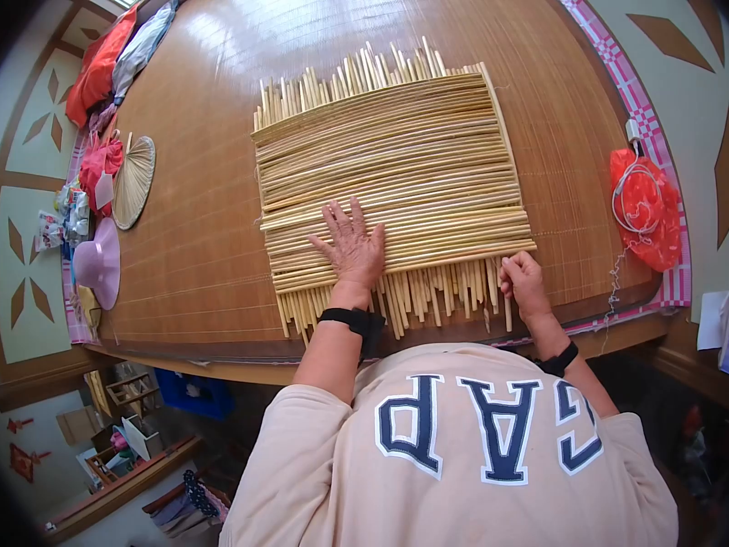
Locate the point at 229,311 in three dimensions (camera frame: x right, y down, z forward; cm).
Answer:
(-31.0, 8.7, 58.9)

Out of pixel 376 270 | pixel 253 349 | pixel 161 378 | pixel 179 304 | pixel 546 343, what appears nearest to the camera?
pixel 546 343

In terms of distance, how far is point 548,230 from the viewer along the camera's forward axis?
16.88 inches

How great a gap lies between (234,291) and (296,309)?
0.17 m

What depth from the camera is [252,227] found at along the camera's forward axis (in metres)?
0.57

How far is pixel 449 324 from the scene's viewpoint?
47.7cm

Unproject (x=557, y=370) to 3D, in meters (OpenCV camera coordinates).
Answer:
(0.273, 0.140, 0.311)

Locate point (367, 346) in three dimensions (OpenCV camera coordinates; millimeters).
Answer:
(5, 120, 449)

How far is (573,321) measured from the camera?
43.0 centimetres

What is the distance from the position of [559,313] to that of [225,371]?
751 mm

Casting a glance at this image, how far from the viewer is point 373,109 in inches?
18.45

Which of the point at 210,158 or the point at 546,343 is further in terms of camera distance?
the point at 210,158

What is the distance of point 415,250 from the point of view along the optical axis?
461 millimetres

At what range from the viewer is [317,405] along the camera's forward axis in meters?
0.29

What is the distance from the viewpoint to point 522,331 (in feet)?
1.48

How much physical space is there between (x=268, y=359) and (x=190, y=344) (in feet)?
0.90

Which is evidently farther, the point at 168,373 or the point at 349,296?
the point at 168,373

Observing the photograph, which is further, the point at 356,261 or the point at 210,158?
the point at 210,158

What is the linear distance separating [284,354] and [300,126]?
0.47 metres

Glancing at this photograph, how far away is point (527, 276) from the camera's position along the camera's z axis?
0.36 meters

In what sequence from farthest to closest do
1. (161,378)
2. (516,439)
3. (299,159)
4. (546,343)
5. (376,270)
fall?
(161,378) → (299,159) → (376,270) → (546,343) → (516,439)

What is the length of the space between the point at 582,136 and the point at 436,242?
406 mm

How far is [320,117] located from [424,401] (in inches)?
20.63
